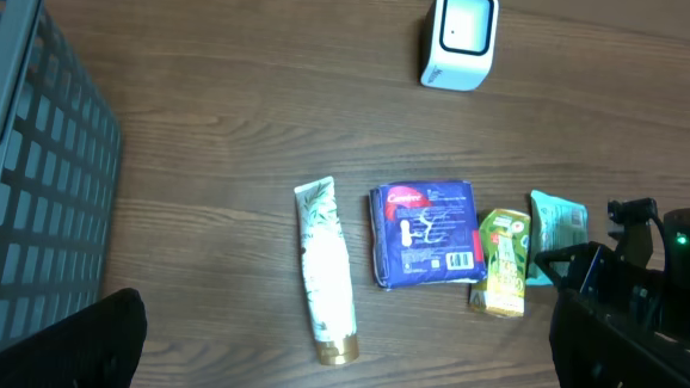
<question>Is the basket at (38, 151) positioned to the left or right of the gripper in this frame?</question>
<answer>left</answer>
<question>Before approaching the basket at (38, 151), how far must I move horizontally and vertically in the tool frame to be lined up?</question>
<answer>left by 8.8 in and down by 1.4 in</answer>
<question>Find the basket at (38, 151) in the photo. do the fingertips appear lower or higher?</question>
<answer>lower</answer>
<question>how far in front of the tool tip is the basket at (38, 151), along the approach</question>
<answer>7.5 in</answer>
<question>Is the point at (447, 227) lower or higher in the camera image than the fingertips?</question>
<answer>higher</answer>
